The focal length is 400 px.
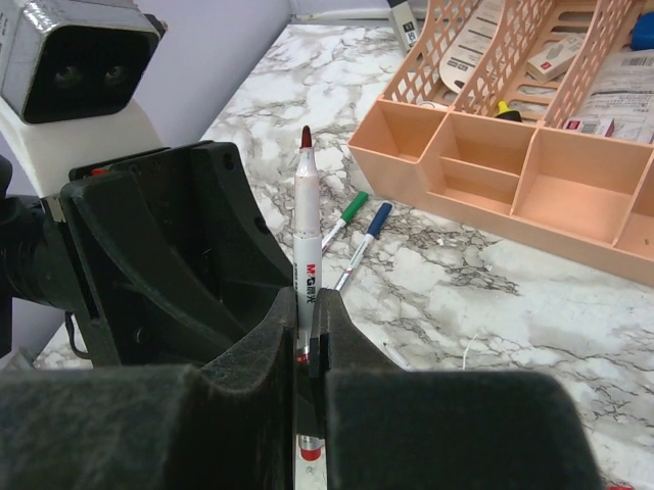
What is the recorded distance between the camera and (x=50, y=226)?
0.465 feet

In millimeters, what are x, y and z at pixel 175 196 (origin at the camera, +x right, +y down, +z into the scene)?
(-66, -22, 171)

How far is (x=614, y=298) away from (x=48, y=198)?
0.383m

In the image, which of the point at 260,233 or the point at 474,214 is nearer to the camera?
the point at 260,233

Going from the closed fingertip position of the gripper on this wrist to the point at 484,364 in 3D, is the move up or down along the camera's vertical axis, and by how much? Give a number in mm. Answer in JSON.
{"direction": "down", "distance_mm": 83}

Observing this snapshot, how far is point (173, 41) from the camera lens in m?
0.621

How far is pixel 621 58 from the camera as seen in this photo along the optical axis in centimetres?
40.7

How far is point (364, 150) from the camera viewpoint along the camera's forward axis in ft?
1.287

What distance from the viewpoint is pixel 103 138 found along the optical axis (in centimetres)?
15.3

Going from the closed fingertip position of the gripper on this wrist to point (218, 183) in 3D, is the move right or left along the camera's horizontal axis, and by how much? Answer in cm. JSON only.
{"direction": "left", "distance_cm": 4.1}

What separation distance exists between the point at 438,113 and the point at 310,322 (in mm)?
312

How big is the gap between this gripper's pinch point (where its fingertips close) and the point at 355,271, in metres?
0.289

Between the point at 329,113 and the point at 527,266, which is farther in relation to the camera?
the point at 329,113

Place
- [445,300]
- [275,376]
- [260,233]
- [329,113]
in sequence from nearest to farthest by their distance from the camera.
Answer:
[275,376] < [260,233] < [445,300] < [329,113]

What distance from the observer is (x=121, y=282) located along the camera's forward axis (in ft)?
0.468

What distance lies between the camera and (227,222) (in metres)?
0.180

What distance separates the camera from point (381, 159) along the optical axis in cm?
38.7

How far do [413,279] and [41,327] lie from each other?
22.99 inches

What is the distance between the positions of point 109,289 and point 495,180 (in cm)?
33.0

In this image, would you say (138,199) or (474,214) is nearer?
(138,199)

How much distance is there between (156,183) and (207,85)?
602 mm

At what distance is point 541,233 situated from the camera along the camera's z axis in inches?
13.44

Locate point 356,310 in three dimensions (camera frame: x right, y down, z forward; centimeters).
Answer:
(2.8, 6.6, 41.4)

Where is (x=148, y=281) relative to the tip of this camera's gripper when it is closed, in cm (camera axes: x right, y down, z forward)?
(-5.3, -0.7, -1.6)

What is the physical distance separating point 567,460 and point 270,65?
0.751 m

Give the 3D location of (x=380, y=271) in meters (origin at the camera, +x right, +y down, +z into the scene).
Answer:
(0.054, 0.025, 0.423)

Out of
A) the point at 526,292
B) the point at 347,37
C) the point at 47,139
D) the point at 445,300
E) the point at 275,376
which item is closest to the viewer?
the point at 275,376
